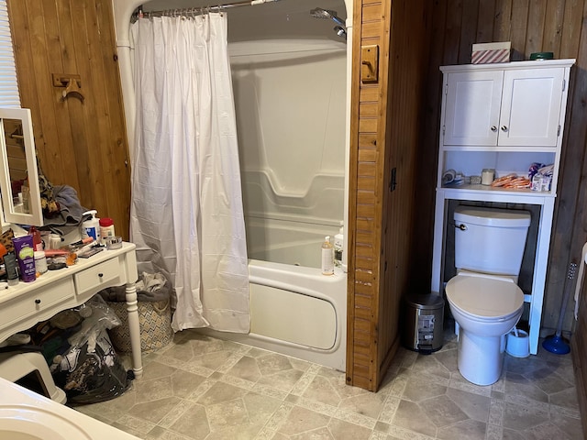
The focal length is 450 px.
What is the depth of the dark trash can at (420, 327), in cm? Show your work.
Edge pixels: (423, 294), (423, 353)
Real size ≈ 34.8 cm
Size in the image = 353 - 294 = 59 px
Depth = focal length · real size / size in the image = 450 · 34.8 / 59 = 265.4 cm
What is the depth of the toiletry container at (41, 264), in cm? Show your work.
Edge pixels: (39, 250), (42, 274)
Real size ≈ 10.0 cm
Size in the image = √((42 - 39)² + (274 - 250)²) = 24 px
Depth = focal length · real size / size in the image = 450 · 10.0 / 24 = 187.5 cm
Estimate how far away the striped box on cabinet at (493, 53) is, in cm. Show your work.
Edge pixels: (471, 54), (510, 52)
Real size ≈ 21.2 cm
Size in the image = √((510 - 471)² + (54 - 52)²) = 39 px
Depth = focal length · real size / size in the image = 450 · 21.2 / 39 = 244.6 cm
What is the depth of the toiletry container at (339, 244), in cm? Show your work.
Edge pixels: (340, 227), (341, 266)
Real size ≈ 20.8 cm
Size in the image = √((341 - 340)² + (266 - 227)²) = 39 px
Depth = focal length · real size / size in the image = 450 · 20.8 / 39 = 240.0 cm
